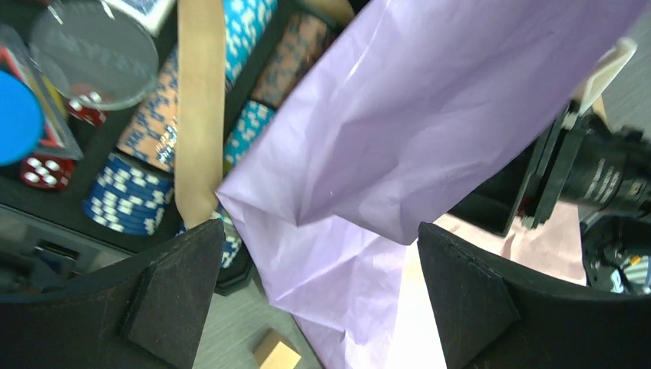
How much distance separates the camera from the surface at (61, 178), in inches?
It's 7.1 inches away.
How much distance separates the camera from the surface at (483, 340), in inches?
It's 3.5 inches away.
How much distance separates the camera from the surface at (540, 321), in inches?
It's 2.6 inches away.
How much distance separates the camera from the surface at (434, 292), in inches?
It's 5.0 inches away.
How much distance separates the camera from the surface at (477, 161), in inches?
It's 6.6 inches away.
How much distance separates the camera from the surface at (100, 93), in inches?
It's 7.1 inches away.
